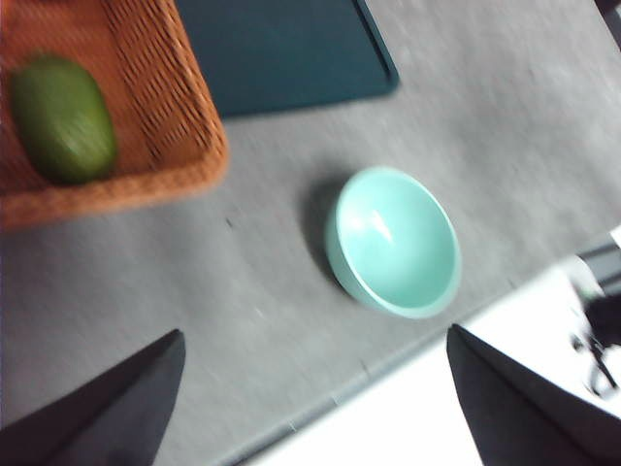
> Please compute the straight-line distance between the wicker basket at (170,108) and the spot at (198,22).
~126mm
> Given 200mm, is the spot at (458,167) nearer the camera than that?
no
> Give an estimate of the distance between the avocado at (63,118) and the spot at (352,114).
Close to 272mm.
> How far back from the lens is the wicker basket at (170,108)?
The camera is 304mm from the wicker basket at (170,108).
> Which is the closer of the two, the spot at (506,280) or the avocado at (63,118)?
The avocado at (63,118), I think.
